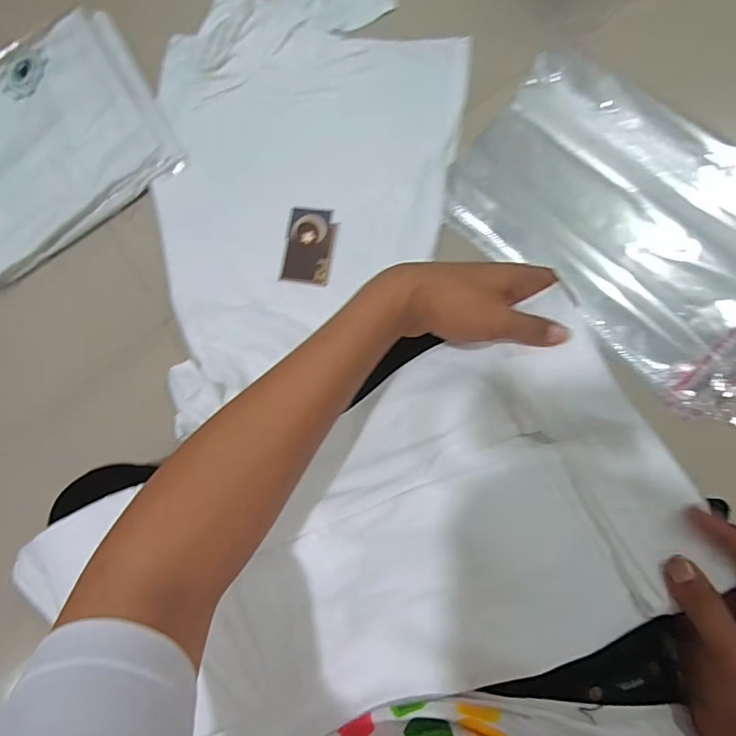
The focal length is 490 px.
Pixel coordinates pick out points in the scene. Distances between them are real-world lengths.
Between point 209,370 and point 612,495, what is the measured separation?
441 mm

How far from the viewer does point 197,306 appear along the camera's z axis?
59.0 centimetres

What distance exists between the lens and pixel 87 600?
0.24 meters

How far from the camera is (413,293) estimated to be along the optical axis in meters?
0.35

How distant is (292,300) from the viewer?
608mm

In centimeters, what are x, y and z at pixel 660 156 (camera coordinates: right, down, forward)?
(31.9, -23.0, 59.5)

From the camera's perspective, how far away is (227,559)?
27.8 centimetres

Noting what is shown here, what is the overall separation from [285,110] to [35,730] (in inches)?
26.44

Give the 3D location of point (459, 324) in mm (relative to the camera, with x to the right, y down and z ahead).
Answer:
(64, -30, 365)

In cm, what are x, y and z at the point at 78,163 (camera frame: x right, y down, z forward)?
(-38.3, -26.7, 63.3)

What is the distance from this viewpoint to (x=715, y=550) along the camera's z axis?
1.158 feet

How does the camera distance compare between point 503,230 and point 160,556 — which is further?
point 503,230

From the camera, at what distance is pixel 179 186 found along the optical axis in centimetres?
62.6

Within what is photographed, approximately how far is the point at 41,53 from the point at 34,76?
0.04 m

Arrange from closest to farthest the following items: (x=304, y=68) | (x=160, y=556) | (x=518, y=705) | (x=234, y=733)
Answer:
(x=160, y=556) < (x=518, y=705) < (x=234, y=733) < (x=304, y=68)

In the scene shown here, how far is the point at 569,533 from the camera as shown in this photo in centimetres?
37.2

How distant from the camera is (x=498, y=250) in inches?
23.61

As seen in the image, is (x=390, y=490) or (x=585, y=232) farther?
(x=585, y=232)

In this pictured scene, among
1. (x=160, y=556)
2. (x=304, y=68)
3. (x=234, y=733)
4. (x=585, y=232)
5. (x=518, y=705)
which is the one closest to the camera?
(x=160, y=556)

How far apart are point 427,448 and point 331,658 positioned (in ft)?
0.61

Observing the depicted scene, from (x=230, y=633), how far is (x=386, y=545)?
0.534 ft

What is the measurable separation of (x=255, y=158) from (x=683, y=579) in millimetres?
622

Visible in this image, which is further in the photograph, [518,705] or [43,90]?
[43,90]
